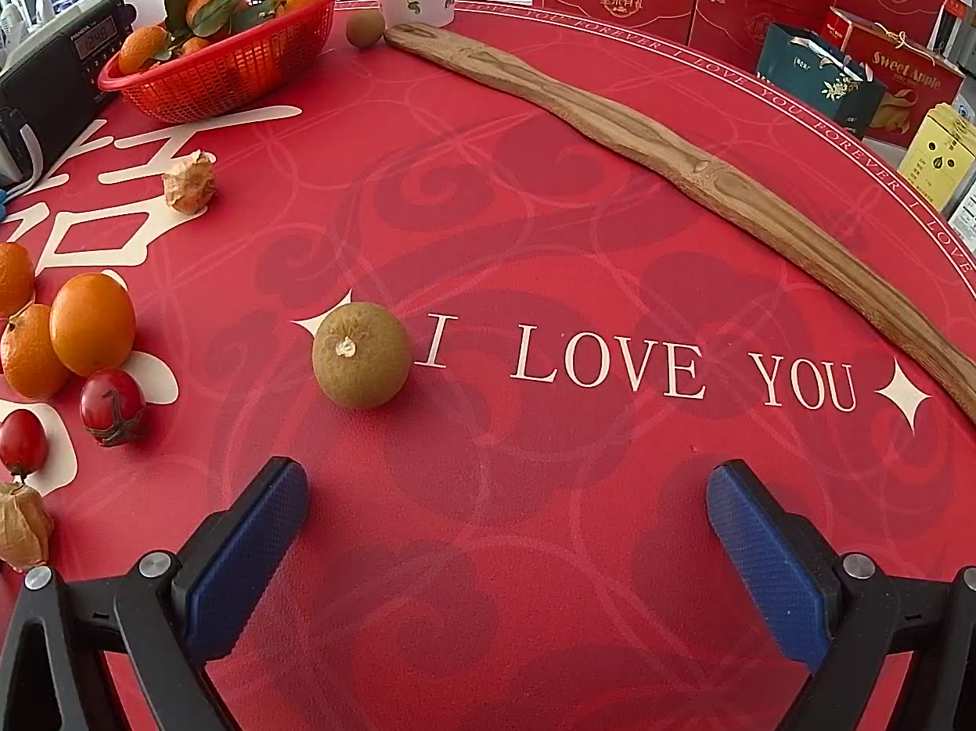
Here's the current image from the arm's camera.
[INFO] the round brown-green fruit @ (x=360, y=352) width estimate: 2.4 centimeters
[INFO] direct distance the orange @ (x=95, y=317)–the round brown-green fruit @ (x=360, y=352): 9.6 centimeters
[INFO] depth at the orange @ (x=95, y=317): 11.1 centimeters
